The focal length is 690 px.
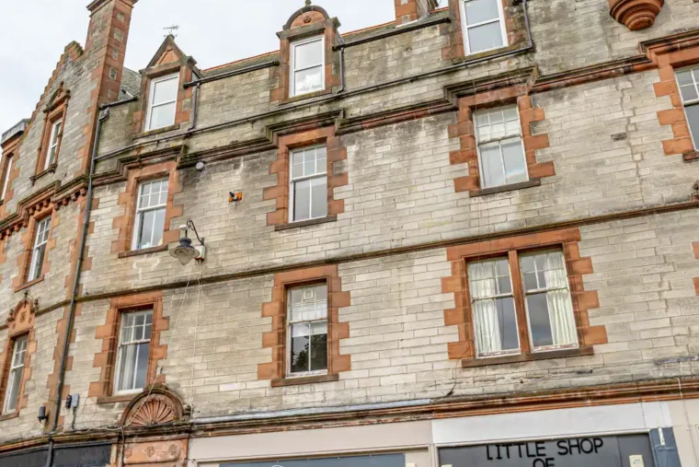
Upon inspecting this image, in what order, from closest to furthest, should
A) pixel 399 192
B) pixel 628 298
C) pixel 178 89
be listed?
1. pixel 628 298
2. pixel 399 192
3. pixel 178 89

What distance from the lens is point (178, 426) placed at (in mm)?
14041

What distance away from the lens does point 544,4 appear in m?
15.0

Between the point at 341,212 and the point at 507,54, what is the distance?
16.2 ft

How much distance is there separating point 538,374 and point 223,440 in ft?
20.3

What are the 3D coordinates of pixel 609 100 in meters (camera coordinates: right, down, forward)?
(5.10, -2.60, 13.48)

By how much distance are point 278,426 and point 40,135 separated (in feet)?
42.2

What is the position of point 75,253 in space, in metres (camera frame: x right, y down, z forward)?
(-6.70, 0.49, 16.89)

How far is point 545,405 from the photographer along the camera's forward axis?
38.6ft

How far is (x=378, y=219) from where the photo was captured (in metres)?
14.3

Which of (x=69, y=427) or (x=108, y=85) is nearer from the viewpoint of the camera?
(x=69, y=427)

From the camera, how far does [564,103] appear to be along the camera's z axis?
13.9 meters

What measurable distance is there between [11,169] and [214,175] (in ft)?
31.4

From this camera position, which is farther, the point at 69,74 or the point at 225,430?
the point at 69,74

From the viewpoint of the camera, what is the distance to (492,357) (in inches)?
489

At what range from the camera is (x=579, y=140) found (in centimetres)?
1342

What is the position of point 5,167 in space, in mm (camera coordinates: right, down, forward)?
(-11355, -2188, 22614)

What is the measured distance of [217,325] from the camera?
14.7 m

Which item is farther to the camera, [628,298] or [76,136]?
[76,136]

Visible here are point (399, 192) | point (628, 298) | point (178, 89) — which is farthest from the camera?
point (178, 89)

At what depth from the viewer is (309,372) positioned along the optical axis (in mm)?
13827

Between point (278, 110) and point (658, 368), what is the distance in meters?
9.87

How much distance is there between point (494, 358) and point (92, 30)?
15.9m
